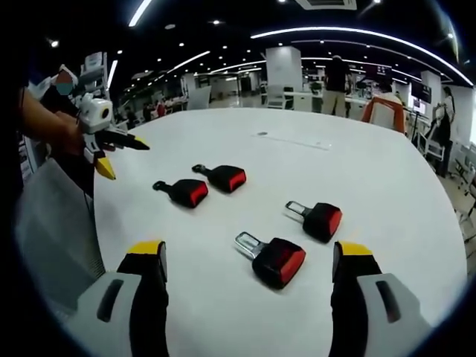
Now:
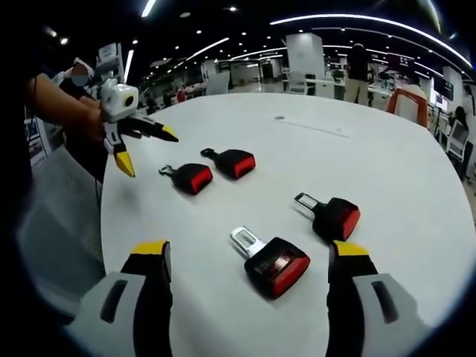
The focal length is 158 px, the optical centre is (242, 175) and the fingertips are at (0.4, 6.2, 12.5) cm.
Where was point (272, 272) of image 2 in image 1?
[278, 266]
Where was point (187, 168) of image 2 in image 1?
[183, 183]
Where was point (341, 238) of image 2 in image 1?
[329, 234]
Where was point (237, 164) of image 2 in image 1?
[231, 179]
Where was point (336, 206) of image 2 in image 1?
[321, 209]
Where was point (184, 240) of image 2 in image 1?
[191, 248]
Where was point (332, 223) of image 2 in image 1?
[319, 223]
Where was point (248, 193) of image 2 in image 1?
[243, 203]
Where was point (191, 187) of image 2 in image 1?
[190, 201]
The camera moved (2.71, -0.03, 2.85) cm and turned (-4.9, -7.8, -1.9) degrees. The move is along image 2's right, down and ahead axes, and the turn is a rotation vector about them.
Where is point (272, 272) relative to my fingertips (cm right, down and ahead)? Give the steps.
Match in image 1: (278, 266)
Lens distortion: large, but it has little effect on this depth
Without the rotation = (278, 266) rotated by (4.9, 7.8, 1.9) degrees = (296, 253)
Parallax in x = 296 - 272 = 24 px
Pixels from centre = 296 - 242 = 54 px
Depth = (focal length * move right - pixels from centre * move ahead) / parallax = (158 * 2.71 - 54 * 2.85) / 24 = (428.18 - 153.9) / 24 = 274.28 / 24 = 11.4 cm
Right of the camera ≈ 2.5 cm
Down from the camera ≈ 8.3 cm
From the fingertips = (right, down, depth) - fingertips = (2.5, 8.3, 11.4) - (0.4, 6.2, 12.5) = (2.1, 2.1, -1.1) cm
Between the fingers? no
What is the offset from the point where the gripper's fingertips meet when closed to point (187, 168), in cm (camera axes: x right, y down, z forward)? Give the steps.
Match in image 1: (183, 183)
Lens distortion: small
Without the rotation = (183, 183) rotated by (4.9, 7.8, 1.9) degrees = (206, 168)
Parallax in x = 206 - 187 = 19 px
Pixels from centre = 206 - 242 = -36 px
Depth = (focal length * move right - pixels from centre * move ahead) / parallax = (158 * 2.71 - (-36) * 2.85) / 19 = (428.18 - (-102.6)) / 19 = 530.78 / 19 = 27.9 cm
Right of the camera ≈ -10.2 cm
Down from the camera ≈ -1.2 cm
From the fingertips = (right, down, depth) - fingertips = (-10.2, -1.2, 27.9) - (0.4, 6.2, 12.5) = (-10.6, -7.4, 15.4) cm
Between the fingers? no
